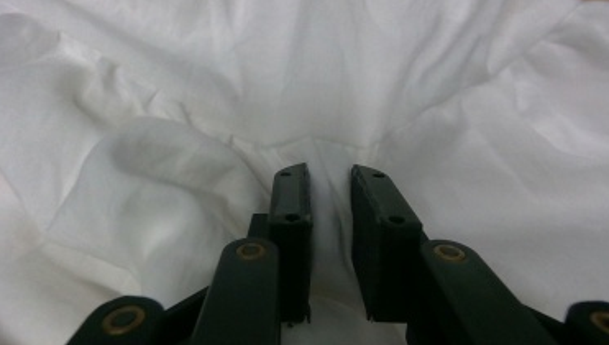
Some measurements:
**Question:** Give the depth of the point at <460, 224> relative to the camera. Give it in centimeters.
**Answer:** 12.0 cm

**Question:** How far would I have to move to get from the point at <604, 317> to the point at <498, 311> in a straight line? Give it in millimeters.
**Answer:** 17 mm

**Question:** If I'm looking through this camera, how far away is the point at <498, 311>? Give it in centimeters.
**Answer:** 5.6 cm

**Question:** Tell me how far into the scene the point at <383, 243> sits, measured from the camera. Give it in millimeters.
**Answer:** 77 mm

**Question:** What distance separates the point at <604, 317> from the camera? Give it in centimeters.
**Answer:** 5.6 cm

